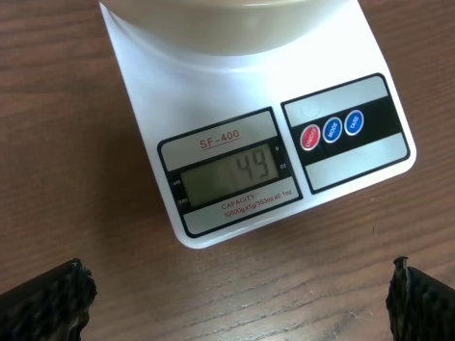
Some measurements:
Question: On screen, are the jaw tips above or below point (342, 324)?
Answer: In the photo, the jaw tips are above point (342, 324).

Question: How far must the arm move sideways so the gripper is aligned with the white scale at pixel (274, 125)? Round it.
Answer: Probably 2 cm to the right.

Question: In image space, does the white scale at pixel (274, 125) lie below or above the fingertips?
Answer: The white scale at pixel (274, 125) appears above the fingertips in the picture.

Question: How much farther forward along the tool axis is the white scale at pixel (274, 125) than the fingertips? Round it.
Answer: About 10 cm along the axis.

